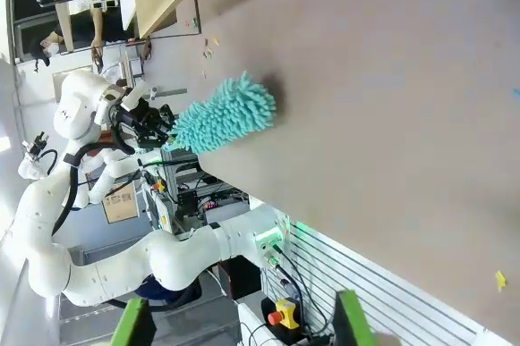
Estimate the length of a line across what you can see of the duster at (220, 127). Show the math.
Physical span ≈ 10.0 cm
Edges: (207, 99), (228, 144)
Apparent span = sqrt((228 - 207)^2 + (144 - 99)^2) = 50 px
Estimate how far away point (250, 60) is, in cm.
58.8
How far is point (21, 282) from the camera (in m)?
2.813
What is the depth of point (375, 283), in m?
0.642
